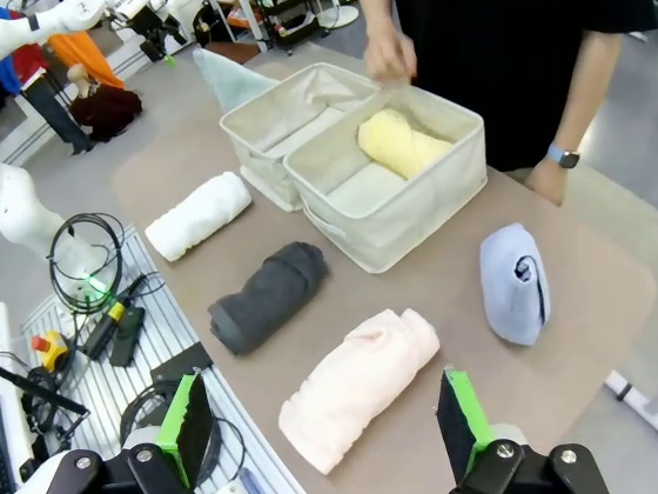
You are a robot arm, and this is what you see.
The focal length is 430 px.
Prompt: How long would a straight line from point [346, 8] to point [468, 273] be?
1) 1929.3cm
2) 1083.9cm
3) 342.1cm
4) 609.0cm
Response: 3)

Prompt: which is nearer, point [468, 273] or point [276, 221]
1) point [276, 221]
2) point [468, 273]
Response: 2)

Prompt: From the camera's point of view, is point [84, 361] or point [597, 360] farther away?
1) point [84, 361]
2) point [597, 360]
Response: 1)

